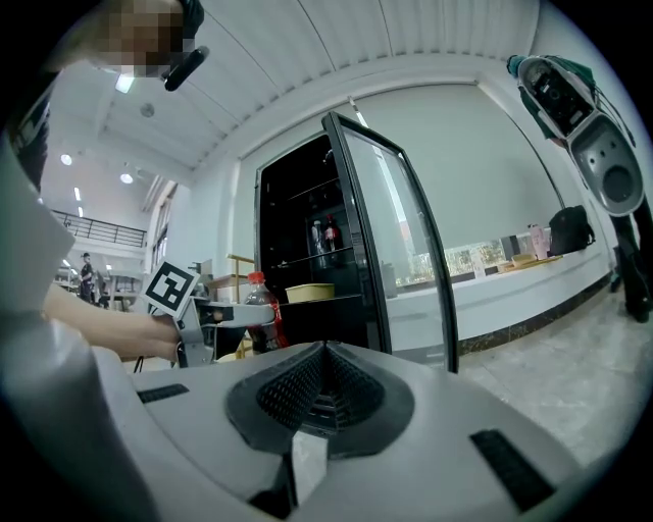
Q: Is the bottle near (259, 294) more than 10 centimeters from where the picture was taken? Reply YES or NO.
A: YES.
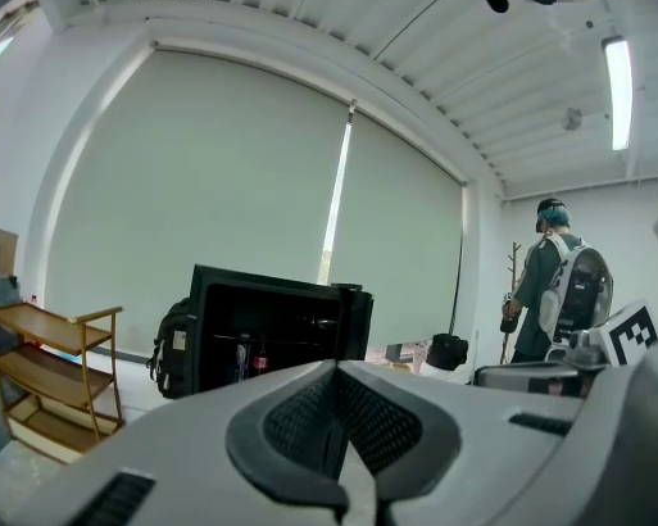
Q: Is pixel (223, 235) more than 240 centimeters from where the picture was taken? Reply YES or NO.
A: NO.
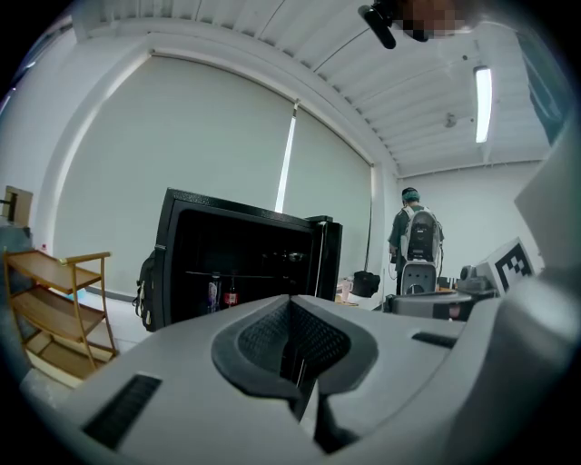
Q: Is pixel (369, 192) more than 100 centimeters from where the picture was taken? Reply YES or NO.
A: YES.
